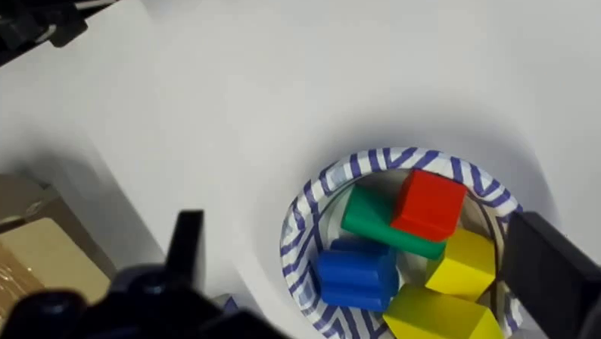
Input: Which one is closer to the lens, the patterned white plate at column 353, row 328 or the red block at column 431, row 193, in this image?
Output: the red block
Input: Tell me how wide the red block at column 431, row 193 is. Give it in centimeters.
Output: 3.5 cm
